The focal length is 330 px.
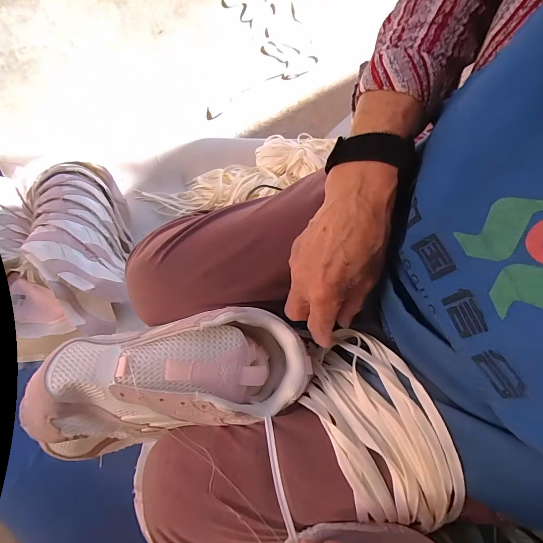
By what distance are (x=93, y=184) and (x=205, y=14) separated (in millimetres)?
743

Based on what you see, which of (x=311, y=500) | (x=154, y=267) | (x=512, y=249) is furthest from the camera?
(x=154, y=267)

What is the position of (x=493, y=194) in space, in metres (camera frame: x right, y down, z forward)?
(0.129, -0.045, 0.194)

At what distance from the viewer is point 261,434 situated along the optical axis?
27.2 cm

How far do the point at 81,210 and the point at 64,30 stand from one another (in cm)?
91.2

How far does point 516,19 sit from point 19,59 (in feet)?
4.65

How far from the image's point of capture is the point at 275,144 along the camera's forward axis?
0.71m

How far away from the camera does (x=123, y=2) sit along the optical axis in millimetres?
1128

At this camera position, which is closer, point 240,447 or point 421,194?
point 421,194

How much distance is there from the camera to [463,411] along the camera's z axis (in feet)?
0.81

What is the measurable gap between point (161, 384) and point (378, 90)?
0.902 feet

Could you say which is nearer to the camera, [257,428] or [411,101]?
[411,101]

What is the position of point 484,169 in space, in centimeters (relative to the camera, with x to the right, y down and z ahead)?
(12.3, -5.9, 19.3)

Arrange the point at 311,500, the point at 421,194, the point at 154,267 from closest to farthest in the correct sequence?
the point at 421,194, the point at 311,500, the point at 154,267

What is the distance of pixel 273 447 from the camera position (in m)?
0.27

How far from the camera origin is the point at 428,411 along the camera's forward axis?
0.25 metres

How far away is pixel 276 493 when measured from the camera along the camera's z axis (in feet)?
0.84

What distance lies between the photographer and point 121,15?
1.12 m

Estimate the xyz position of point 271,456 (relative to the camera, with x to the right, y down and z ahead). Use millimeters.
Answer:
(0, 146, 264)

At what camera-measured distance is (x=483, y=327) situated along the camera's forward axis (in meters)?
0.21

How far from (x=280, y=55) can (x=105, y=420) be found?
103.8cm

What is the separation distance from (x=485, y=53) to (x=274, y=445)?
33.1cm

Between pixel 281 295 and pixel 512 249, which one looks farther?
pixel 281 295
